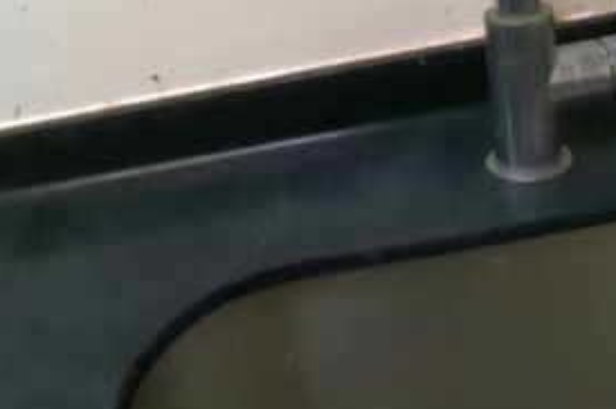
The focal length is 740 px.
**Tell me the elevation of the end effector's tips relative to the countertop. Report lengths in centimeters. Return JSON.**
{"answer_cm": 17.3}

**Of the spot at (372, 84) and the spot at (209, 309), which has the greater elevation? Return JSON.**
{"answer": "spot at (372, 84)"}

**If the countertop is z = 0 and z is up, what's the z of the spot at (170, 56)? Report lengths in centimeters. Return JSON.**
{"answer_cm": 7.1}

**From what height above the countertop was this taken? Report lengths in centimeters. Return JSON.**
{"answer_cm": 24.5}

